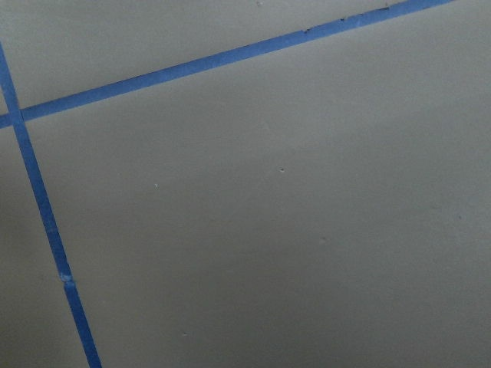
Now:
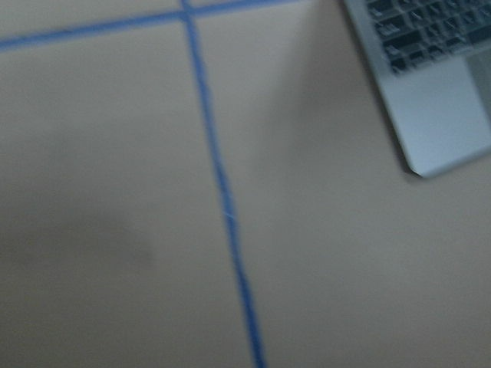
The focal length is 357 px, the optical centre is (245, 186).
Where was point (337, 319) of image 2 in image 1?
out of view
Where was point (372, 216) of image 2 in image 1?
out of view
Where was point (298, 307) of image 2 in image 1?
out of view
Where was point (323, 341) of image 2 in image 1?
out of view
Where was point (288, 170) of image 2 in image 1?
out of view
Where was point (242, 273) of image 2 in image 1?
out of view
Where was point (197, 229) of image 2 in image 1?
out of view
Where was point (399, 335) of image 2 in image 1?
out of view
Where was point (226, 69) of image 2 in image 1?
out of view
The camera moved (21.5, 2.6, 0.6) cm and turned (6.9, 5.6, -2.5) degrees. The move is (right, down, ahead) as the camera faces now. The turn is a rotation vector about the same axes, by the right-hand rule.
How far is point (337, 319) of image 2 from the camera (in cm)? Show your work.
In image 1: out of view, so can't triangulate
Estimated depth: about 30.3 cm
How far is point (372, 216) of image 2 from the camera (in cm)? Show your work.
In image 1: out of view, so can't triangulate
Estimated depth: about 31.3 cm
